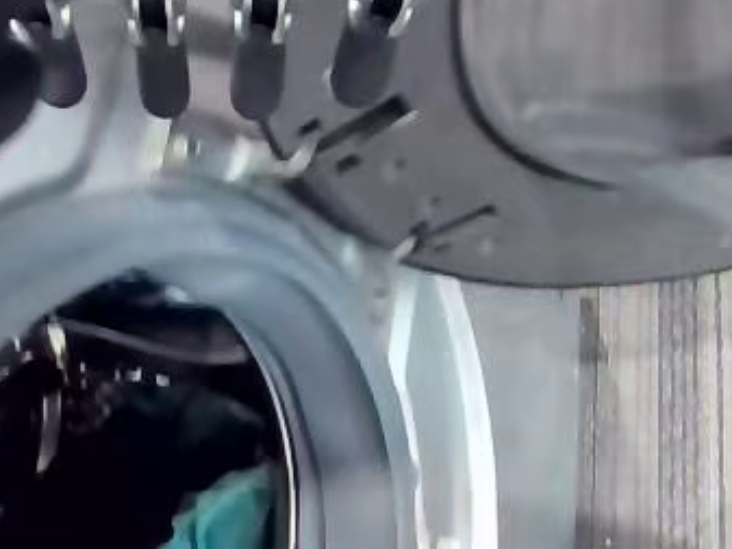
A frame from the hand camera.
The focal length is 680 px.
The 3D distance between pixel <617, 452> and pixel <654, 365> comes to 4 inches.
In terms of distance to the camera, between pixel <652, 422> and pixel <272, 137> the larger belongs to pixel <652, 422>.
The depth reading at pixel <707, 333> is 28 inches.
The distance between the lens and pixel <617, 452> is 28 inches.
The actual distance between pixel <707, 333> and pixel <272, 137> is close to 22 inches.
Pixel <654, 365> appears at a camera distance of 28 inches.
